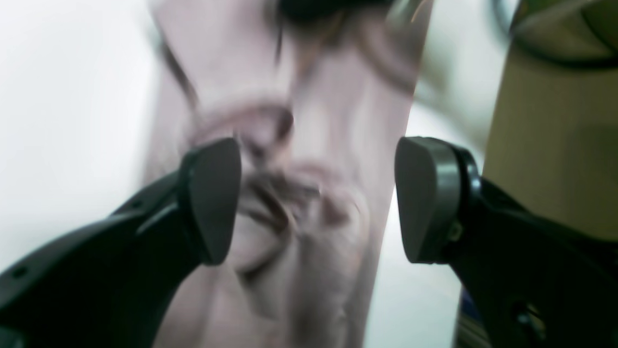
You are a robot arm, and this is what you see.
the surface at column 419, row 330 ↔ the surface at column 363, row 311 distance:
0.049 m
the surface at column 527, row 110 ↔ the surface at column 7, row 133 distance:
1.467 m
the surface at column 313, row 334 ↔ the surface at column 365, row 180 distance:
0.119 m
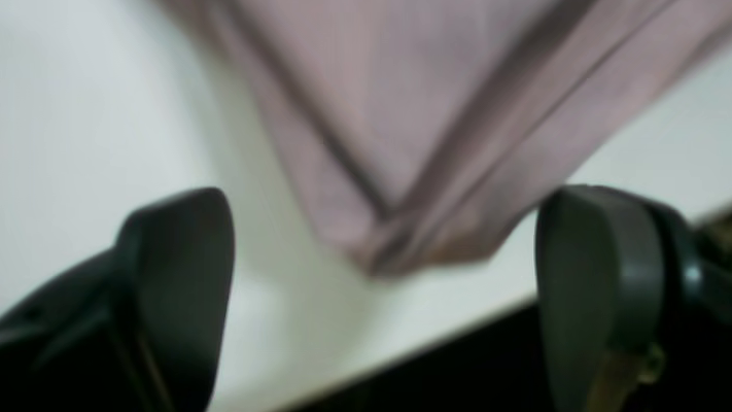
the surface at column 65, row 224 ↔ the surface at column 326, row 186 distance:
0.095 m
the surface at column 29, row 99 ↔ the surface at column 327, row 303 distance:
0.112 m
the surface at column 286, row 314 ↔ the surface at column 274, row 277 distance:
0.014 m
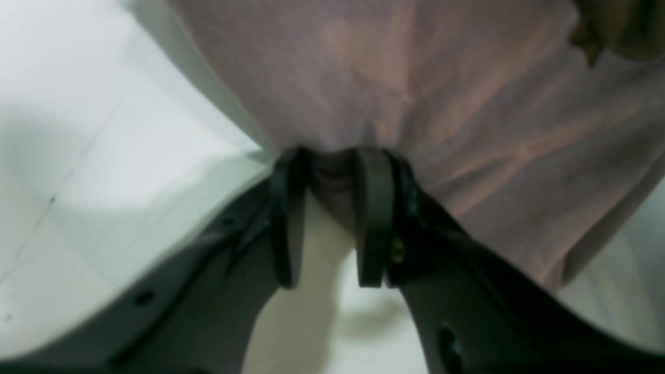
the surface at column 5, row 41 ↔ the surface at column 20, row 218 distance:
0.052 m
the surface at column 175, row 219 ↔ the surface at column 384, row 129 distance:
0.076 m
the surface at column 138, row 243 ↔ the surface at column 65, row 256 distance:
0.022 m
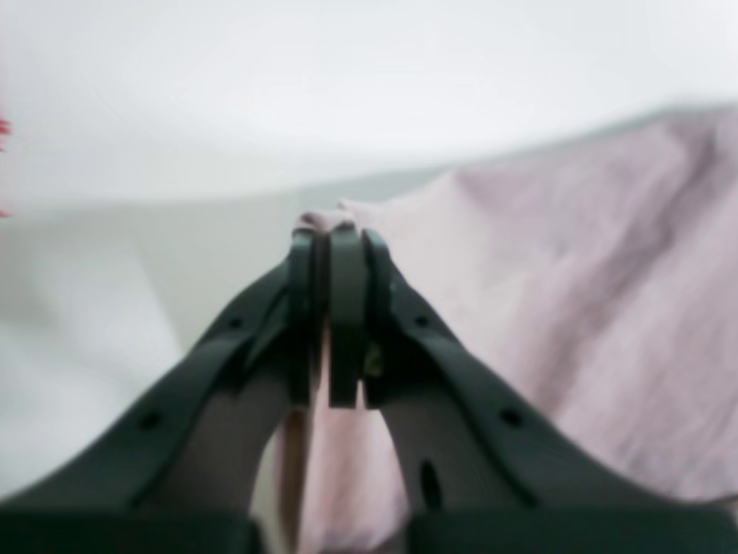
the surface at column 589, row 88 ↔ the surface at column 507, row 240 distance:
0.090 m
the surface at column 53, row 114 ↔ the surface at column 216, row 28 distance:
0.090 m
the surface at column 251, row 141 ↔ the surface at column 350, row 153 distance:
0.048 m
